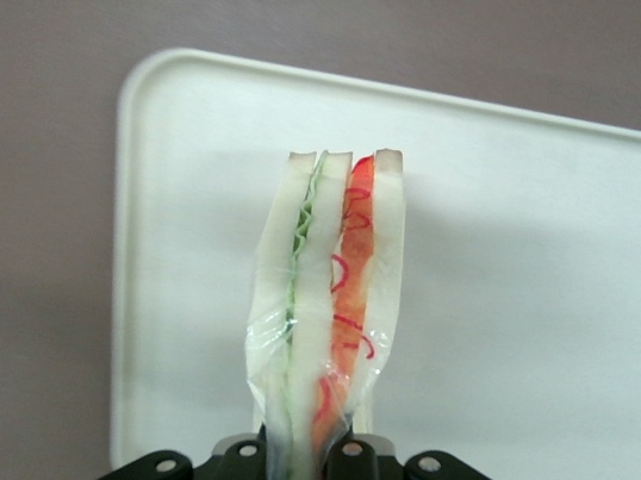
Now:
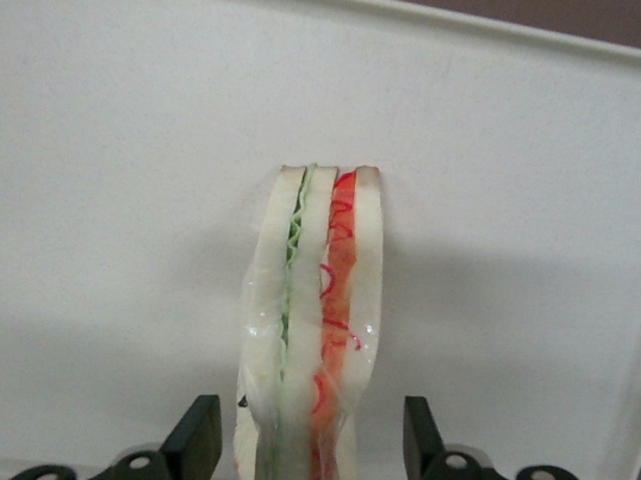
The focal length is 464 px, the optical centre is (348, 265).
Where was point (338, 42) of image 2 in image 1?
[484, 140]
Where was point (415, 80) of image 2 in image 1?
[545, 171]
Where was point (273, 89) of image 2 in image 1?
[427, 179]
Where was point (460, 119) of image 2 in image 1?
[580, 203]
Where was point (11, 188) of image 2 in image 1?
[205, 256]
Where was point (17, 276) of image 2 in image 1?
[204, 326]
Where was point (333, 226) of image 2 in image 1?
moved
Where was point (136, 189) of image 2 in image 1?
hidden
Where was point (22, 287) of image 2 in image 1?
[207, 334]
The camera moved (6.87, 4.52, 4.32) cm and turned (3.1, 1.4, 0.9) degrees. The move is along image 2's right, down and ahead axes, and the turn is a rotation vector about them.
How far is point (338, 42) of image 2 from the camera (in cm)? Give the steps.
Match in image 1: (484, 140)
Lens distortion: small
Without the rotation = (484, 140) rotated by (-3.1, -1.4, -0.9) degrees = (468, 165)
Shift in x = 468 - 338 = 130 px
Pixels from centre = 468 - 348 = 120 px
Depth = (focal length · move right - pixels from centre · move ahead) / shift = (464 · 6.87 - 120 · 4.32) / 130 = (3187.68 - 518.4) / 130 = 2669.28 / 130 = 20.5 cm
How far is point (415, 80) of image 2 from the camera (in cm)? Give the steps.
Match in image 1: (545, 171)
Lens distortion: small
Without the rotation = (545, 171) rotated by (-3.1, -1.4, -0.9) degrees = (529, 195)
Shift in y = 195 - 80 = 115 px
Pixels from centre = 195 - 265 = -70 px
Depth = (focal length · move down - pixels from centre · move ahead) / shift = (464 · 4.52 - (-70) · 4.32) / 115 = (2097.28 - (-302.4)) / 115 = 2399.68 / 115 = 20.9 cm
